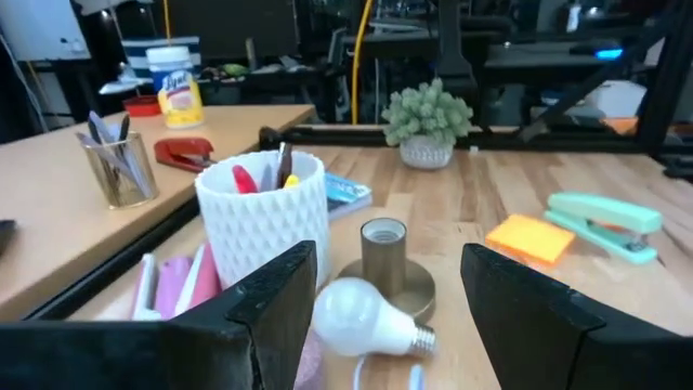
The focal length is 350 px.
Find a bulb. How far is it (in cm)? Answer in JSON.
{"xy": [362, 326], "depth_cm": 24.2}
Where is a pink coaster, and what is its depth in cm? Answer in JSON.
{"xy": [309, 375], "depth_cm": 23.5}
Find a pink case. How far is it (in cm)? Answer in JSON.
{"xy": [174, 270], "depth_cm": 35.0}
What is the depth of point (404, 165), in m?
0.650
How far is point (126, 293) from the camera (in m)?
0.367
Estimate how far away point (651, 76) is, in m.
0.592
